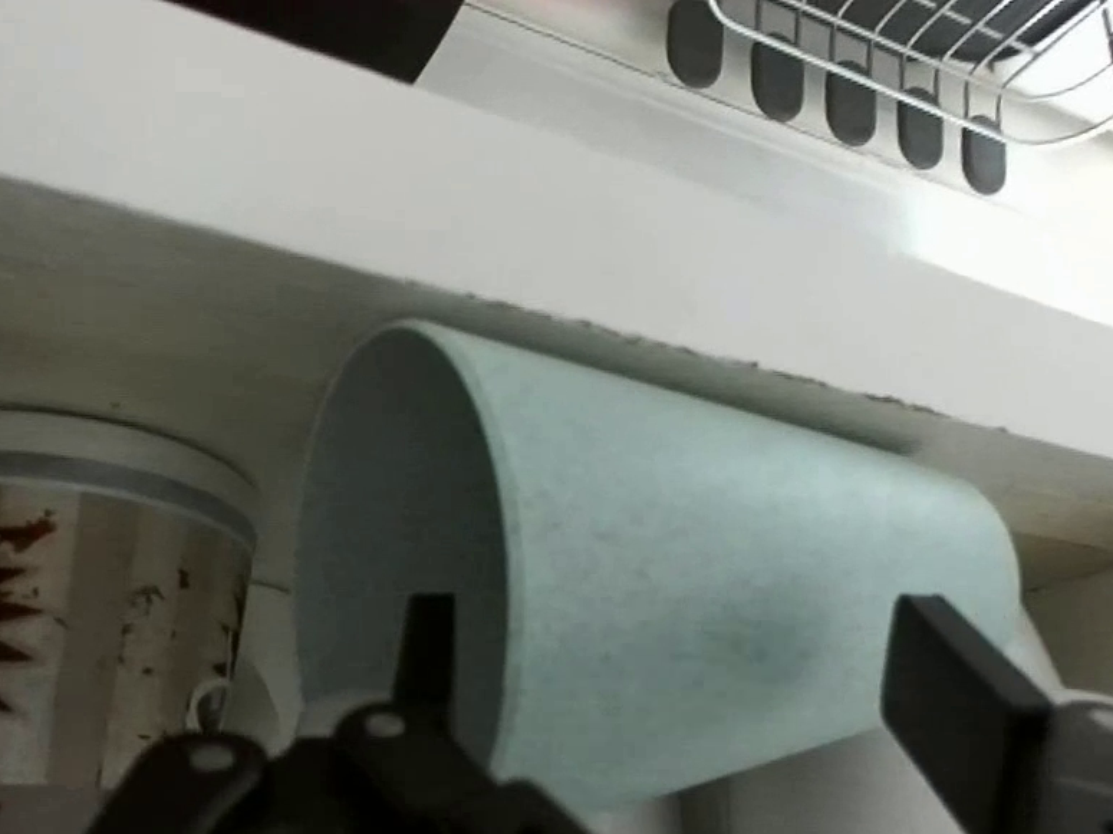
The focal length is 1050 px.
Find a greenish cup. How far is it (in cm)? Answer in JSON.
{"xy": [704, 569], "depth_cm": 16.0}
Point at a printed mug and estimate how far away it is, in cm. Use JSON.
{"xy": [30, 603], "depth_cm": 19.5}
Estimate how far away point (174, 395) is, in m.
0.20
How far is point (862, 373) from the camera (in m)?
0.20
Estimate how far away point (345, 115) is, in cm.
16.6
